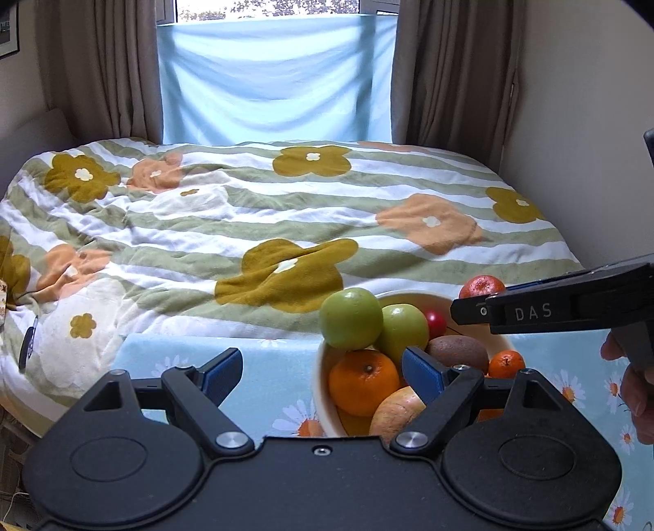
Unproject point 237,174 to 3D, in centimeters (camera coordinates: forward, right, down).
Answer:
(92.3, -27.6, -35.4)

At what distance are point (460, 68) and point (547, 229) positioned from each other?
0.837 meters

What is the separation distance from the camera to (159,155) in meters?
1.054

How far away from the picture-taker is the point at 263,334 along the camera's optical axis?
0.517 m

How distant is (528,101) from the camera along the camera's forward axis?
909 mm

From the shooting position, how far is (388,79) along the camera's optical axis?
3.917ft

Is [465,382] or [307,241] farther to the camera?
[307,241]

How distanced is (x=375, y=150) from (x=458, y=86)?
0.565m

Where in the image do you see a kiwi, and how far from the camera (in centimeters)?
(458, 350), 25.3 centimeters

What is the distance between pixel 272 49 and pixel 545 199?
1348 millimetres

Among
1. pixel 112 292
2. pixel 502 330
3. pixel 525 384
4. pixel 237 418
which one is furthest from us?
pixel 112 292

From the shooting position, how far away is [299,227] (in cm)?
75.6

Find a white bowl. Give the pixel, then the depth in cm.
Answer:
(321, 382), 23.9 cm

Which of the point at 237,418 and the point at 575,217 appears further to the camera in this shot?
the point at 575,217

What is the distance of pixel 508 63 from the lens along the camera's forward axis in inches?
35.12

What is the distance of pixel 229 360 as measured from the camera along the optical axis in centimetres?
13.2

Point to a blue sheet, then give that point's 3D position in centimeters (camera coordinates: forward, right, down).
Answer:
(278,82), at (119.2, -20.3, -94.1)

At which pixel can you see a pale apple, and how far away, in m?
(399, 413), 0.181 m

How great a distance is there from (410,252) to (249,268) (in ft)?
1.190

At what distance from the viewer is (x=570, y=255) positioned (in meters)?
0.646

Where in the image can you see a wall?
(585, 123)

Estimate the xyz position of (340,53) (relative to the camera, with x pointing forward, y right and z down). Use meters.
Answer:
(1.108, 0.086, -1.059)

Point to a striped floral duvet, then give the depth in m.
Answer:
(266,229), 0.757 m
